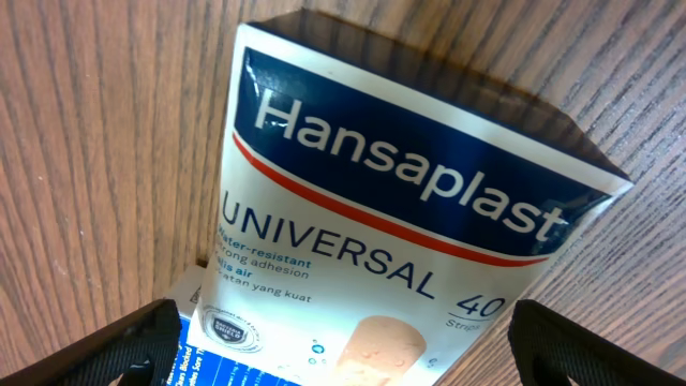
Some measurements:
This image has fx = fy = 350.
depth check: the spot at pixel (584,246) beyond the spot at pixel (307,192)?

yes

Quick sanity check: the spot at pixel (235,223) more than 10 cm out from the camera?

no

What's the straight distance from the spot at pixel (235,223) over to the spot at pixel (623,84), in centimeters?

~10 cm

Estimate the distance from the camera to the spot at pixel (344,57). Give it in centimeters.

~6 cm

